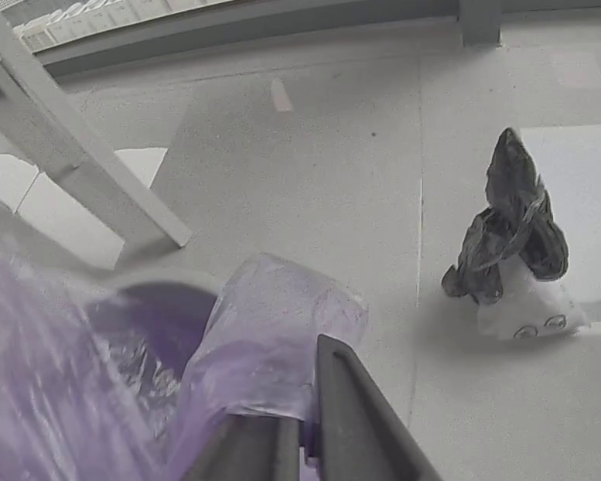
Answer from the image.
Comparing how far the spot at pixel x=175, y=92 and the spot at pixel x=495, y=17 are from the camera, the farther is the spot at pixel x=175, y=92.
Comparing how far the spot at pixel x=524, y=425 and the spot at pixel x=174, y=92 are from the camera, the farther is the spot at pixel x=174, y=92.
The spot at pixel x=327, y=111 appears at a camera distance of 22.7 inches.
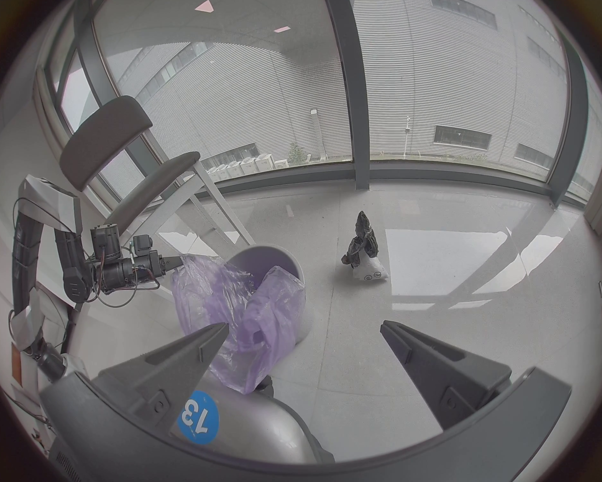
Comparing how far the spot at pixel x=306, y=104 and the spot at pixel x=332, y=169 are from the camera, the farther is the spot at pixel x=332, y=169.
Comparing how far the spot at pixel x=235, y=155 and the spot at pixel x=358, y=314 are from the camera, the farther is the spot at pixel x=235, y=155.
The spot at pixel x=337, y=231 appears at a camera distance of 24.2 inches.
